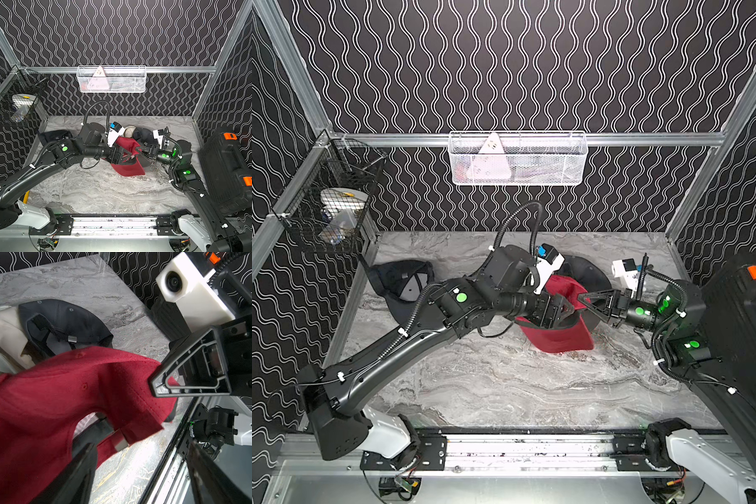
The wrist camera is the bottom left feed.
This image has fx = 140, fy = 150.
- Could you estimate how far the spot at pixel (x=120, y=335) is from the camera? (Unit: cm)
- about 51.4 cm
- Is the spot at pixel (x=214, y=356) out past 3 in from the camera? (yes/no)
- yes
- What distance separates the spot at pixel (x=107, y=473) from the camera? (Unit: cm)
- about 36.0 cm
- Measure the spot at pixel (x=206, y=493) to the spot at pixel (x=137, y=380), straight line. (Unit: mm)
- about 84 mm
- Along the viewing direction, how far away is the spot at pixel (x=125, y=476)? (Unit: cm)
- about 36.8 cm
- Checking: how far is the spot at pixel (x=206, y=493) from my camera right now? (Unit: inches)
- about 2.9 in
